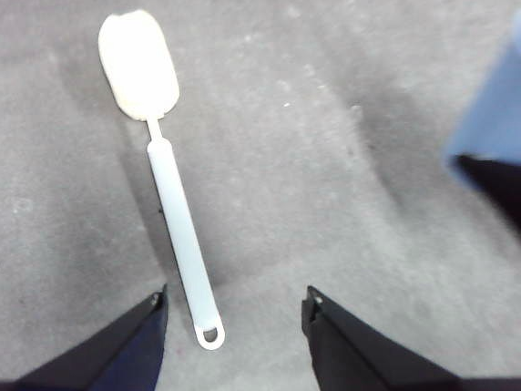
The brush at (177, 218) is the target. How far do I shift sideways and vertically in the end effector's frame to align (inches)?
left 1.8in and down 1.5in
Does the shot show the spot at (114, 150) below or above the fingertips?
above
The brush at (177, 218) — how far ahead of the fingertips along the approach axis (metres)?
0.175m
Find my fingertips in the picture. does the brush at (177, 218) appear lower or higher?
higher
